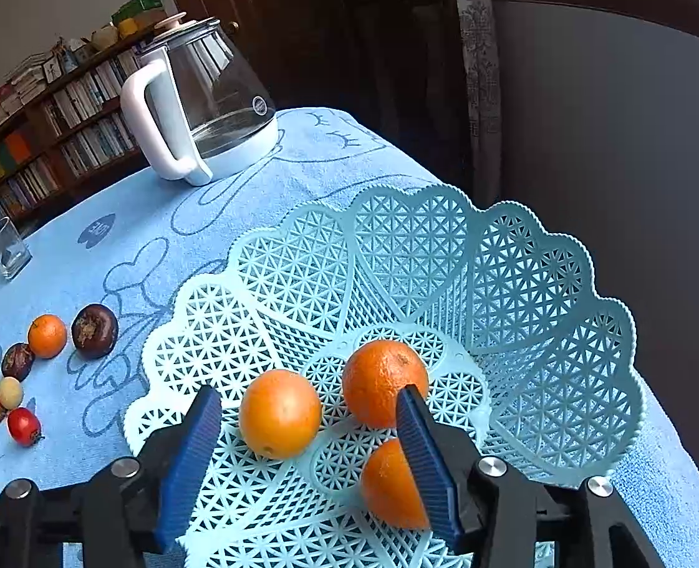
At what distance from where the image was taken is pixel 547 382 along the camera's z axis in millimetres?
152

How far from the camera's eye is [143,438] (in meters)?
0.136

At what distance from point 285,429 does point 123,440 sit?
0.408 ft

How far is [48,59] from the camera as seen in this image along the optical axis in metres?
1.170

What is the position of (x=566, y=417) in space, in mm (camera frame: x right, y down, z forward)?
(90, 53, 132)

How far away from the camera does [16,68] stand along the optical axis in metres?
1.098

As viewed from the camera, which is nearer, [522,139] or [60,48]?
[522,139]

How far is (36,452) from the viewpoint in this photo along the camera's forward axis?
18.7cm

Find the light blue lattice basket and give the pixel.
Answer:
[528,294]

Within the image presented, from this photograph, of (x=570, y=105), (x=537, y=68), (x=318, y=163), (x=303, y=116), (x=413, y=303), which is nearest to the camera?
(x=413, y=303)

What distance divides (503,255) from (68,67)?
2007 mm

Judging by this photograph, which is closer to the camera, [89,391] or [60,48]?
[89,391]

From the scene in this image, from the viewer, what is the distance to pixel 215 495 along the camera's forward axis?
0.137m

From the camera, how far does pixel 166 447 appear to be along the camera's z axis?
7.9 centimetres

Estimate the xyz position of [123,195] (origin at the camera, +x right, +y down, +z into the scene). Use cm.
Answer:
(-32.6, -13.3, 47.7)

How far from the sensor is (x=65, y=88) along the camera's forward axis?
1297 mm

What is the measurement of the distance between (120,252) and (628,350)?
1.376 ft

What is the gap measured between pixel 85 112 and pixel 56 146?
262mm
